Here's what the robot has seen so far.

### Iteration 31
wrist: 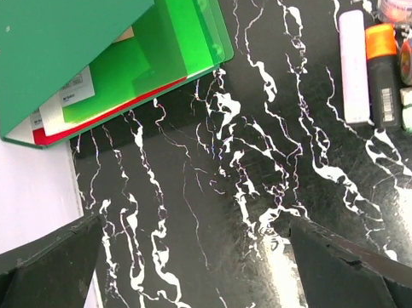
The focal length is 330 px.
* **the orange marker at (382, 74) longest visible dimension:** 0.107 m
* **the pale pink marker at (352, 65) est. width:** 0.024 m

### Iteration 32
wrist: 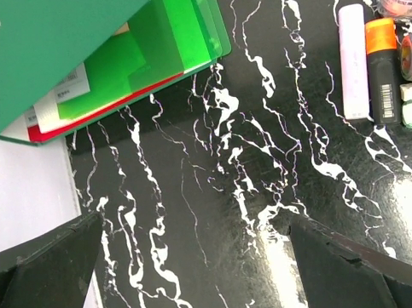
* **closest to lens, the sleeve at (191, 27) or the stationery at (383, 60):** The stationery
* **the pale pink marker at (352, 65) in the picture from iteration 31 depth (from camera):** 0.340 m
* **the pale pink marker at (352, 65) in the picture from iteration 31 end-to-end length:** 0.119 m
